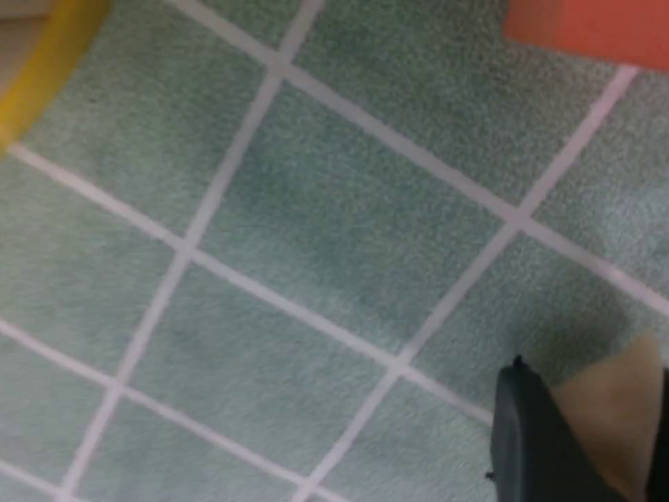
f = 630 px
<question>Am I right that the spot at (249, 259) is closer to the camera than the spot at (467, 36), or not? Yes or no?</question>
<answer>No</answer>
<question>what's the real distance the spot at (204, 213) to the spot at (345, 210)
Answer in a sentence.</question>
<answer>Measured in 3D, the distance from the spot at (204, 213) to the spot at (345, 210) is 3 cm.</answer>
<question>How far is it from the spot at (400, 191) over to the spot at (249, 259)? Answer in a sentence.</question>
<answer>The spot at (400, 191) and the spot at (249, 259) are 3 cm apart.</answer>
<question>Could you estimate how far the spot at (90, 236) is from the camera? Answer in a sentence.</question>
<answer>Measured from the camera, the spot at (90, 236) is 13 cm away.</answer>
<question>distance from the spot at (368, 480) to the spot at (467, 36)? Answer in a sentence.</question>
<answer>The distance from the spot at (368, 480) to the spot at (467, 36) is 10 cm.</answer>
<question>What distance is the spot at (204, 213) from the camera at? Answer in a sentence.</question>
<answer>From the lens, the spot at (204, 213) is about 12 cm away.</answer>
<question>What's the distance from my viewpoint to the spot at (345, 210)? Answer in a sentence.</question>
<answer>The depth of the spot at (345, 210) is 12 cm.</answer>
